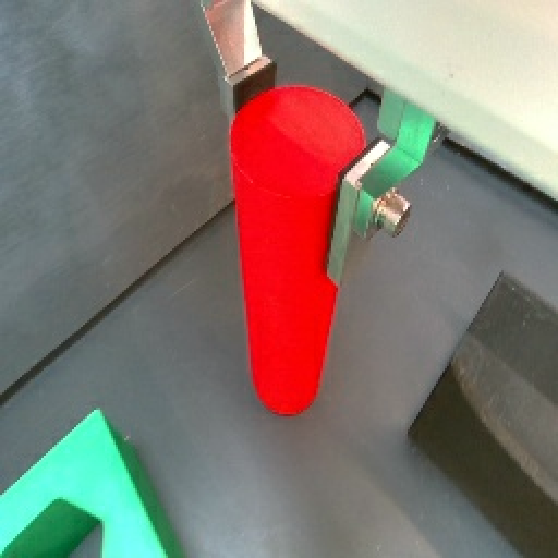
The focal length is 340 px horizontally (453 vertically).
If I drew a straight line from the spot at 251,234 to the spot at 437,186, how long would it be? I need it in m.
0.270 m
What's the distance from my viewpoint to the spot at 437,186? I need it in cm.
33.3 cm
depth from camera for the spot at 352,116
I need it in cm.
13.2 cm
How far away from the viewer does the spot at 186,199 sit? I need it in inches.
11.9 in
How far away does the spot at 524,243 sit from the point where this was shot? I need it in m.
0.296 m
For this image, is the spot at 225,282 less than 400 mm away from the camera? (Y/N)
Y
